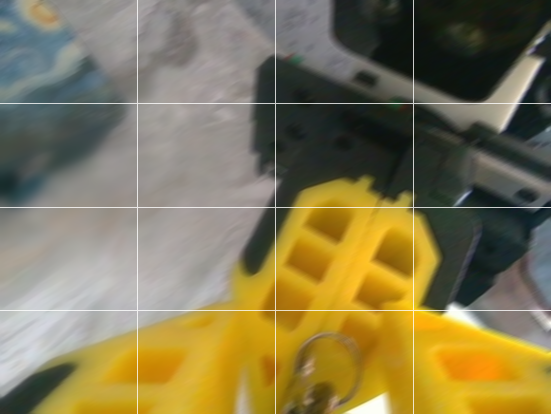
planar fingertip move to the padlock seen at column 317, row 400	right by 1 mm and down by 11 mm
